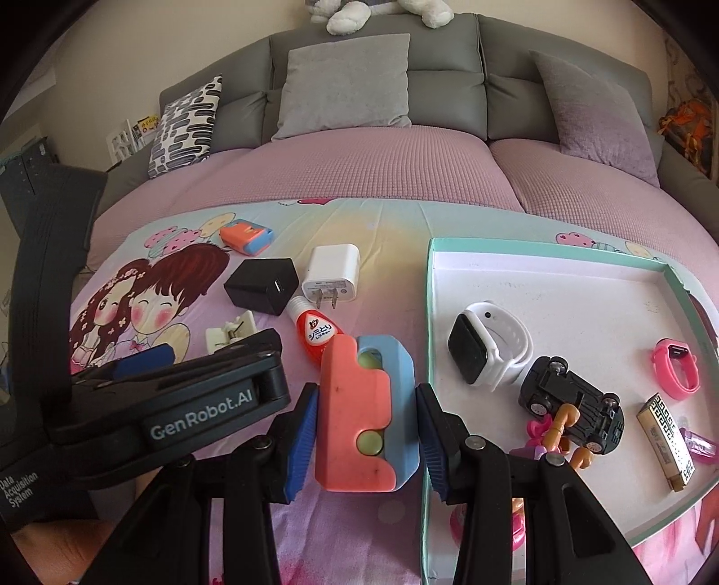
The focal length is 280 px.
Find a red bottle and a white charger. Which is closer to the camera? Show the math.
Red bottle: pixel (315, 327), depth ≈ 18.3 cm
White charger: pixel (333, 269), depth ≈ 21.1 cm
Depths: 18.3 < 21.1
Closer to the camera: red bottle
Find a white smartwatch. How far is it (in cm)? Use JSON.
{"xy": [468, 340], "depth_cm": 14.9}
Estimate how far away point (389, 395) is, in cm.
10.9
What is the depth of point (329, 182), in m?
0.40
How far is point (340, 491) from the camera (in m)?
0.09
